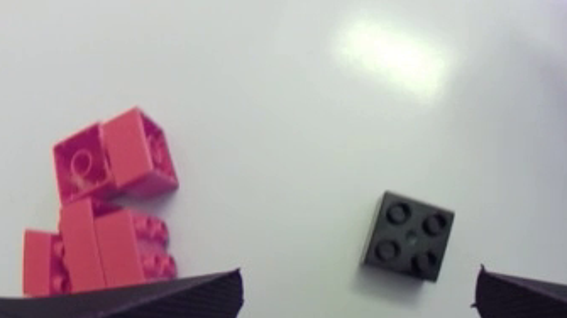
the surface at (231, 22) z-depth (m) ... 0.201
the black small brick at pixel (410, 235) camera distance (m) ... 0.145
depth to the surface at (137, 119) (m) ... 0.157
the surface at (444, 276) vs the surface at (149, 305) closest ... surface at (149, 305)
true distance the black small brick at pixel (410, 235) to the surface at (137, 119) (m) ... 0.123
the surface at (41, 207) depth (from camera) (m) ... 0.186
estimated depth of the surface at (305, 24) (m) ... 0.196
